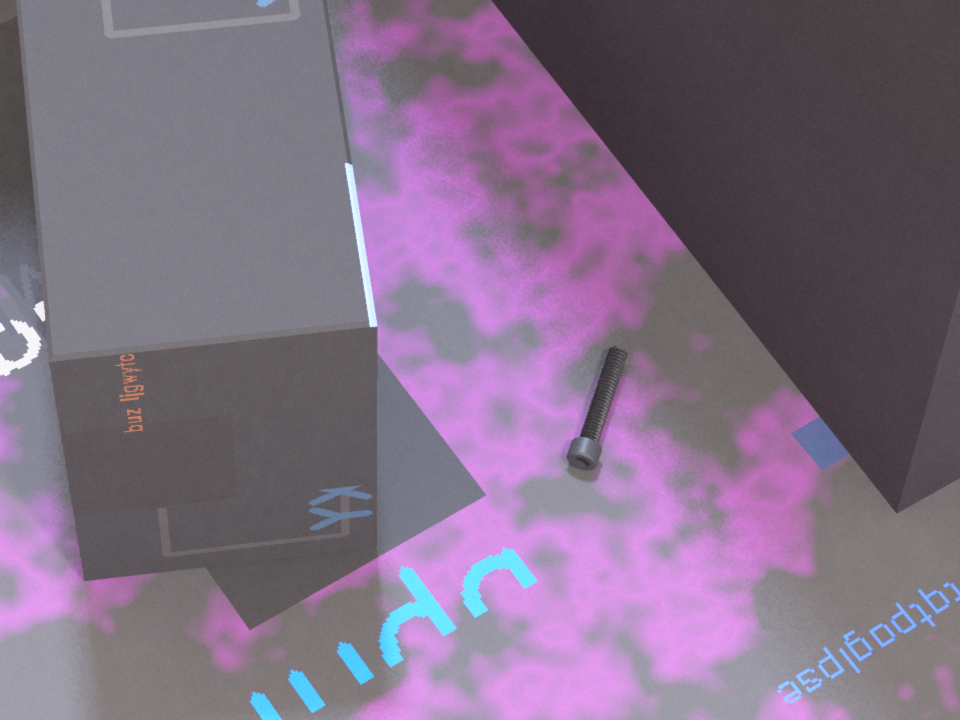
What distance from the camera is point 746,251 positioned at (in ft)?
2.06

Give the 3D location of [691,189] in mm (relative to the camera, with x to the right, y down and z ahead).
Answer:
(42, -34, 638)

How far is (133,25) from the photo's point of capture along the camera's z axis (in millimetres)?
580

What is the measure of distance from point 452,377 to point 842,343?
7.9 centimetres

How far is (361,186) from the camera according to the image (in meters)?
0.66

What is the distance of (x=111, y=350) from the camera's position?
1.783 ft

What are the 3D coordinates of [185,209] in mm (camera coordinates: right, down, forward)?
(-51, -26, 559)

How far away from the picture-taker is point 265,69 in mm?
576

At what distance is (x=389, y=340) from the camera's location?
0.64 metres

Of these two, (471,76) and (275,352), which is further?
(471,76)

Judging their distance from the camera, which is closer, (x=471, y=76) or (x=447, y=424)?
(x=447, y=424)

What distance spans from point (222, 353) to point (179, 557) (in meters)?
0.07

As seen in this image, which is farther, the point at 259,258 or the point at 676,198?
the point at 676,198

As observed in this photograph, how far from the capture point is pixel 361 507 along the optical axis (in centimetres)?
60.0

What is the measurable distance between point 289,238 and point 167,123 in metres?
0.03

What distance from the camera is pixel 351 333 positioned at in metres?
0.55

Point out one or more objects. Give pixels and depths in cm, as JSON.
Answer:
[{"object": "box", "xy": [201, 280], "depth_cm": 55.1}]

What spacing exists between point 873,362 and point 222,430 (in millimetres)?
123
